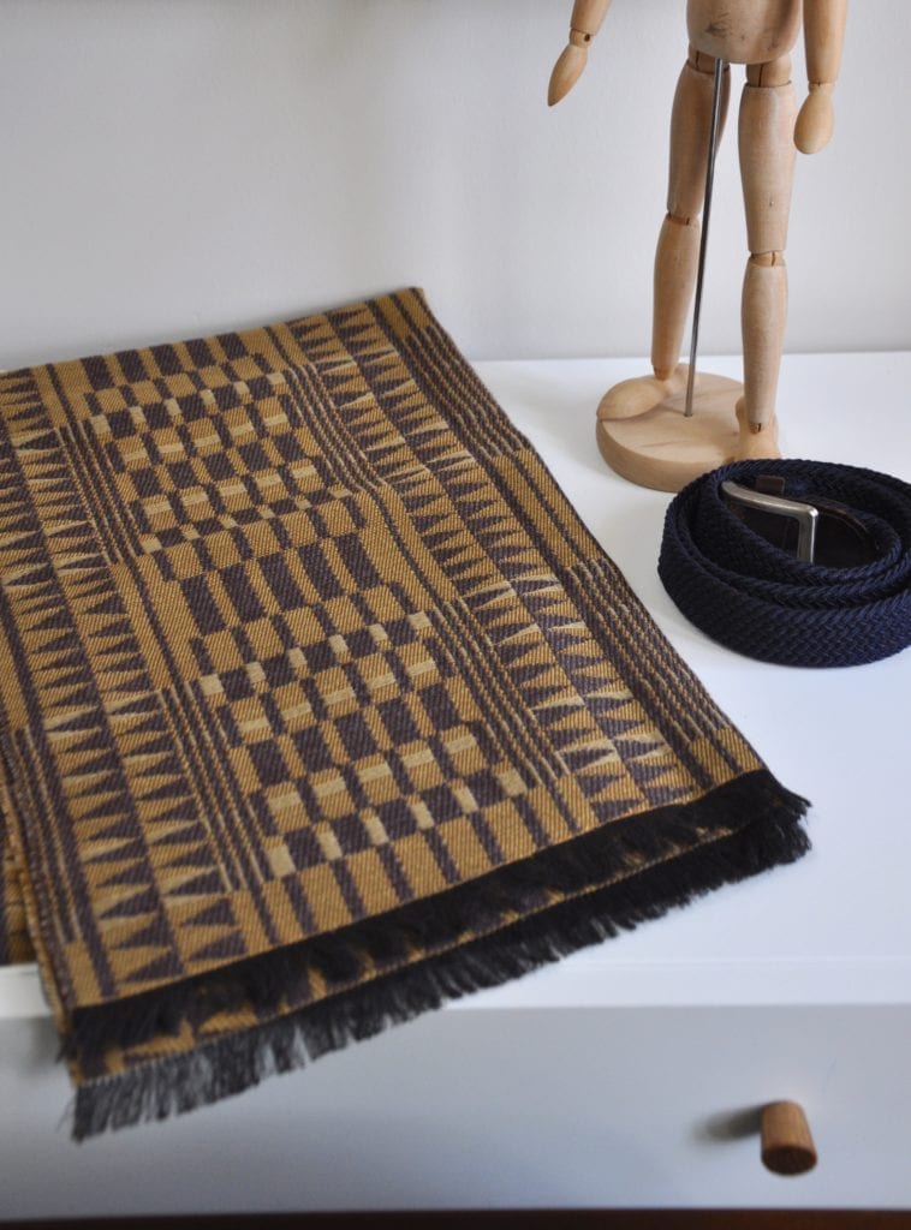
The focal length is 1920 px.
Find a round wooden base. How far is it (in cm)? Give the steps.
Position in the image: (682, 437)
Edge pixels: (602, 455), (773, 423)
Size in the image = √((773 − 602)² + (455 − 423)²) = 174 px
Actual size ≈ 7.5 cm
Distance = focal length × actual size ÷ size in the image = 1920 × 7.5 ÷ 174 = 82.8 cm
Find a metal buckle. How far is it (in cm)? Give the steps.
Position in the image: (779, 511)
Edge pixels: (725, 478), (815, 536)
Size in the image = √((815 − 725)² + (536 − 478)²) = 107 px
Actual size ≈ 4.2 cm
Distance = focal length × actual size ÷ size in the image = 1920 × 4.2 ÷ 107 = 75.4 cm
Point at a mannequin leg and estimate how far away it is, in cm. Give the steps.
Position in the image: (763, 244)
Edge pixels: (756, 454), (770, 63)
Size in the image = √((770 − 756)² + (454 − 63)²) = 391 px
Actual size ≈ 15.5 cm
Distance = focal length × actual size ÷ size in the image = 1920 × 15.5 ÷ 391 = 76.1 cm
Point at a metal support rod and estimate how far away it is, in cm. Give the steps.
Position in the image: (706, 227)
Edge pixels: (689, 417), (720, 60)
Size in the image = √((720 − 689)² + (417 − 60)²) = 358 px
Actual size ≈ 14.3 cm
Distance = focal length × actual size ÷ size in the image = 1920 × 14.3 ÷ 358 = 76.7 cm
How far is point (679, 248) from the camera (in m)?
0.805
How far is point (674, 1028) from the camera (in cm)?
65.5
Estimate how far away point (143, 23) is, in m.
0.831
